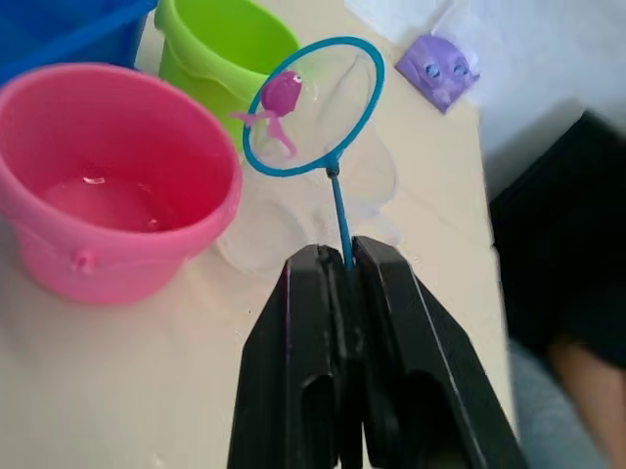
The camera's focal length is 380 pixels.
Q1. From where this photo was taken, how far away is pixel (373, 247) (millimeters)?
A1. approx. 83 millimeters

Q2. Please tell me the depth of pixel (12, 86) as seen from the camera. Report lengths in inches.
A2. approx. 6.0 inches

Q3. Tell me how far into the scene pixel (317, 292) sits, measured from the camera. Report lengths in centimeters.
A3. approx. 6.8 centimeters

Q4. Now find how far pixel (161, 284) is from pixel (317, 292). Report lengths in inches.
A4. approx. 7.7 inches

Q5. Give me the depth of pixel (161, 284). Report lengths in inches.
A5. approx. 9.3 inches

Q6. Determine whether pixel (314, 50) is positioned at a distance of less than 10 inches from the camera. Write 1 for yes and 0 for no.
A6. 1

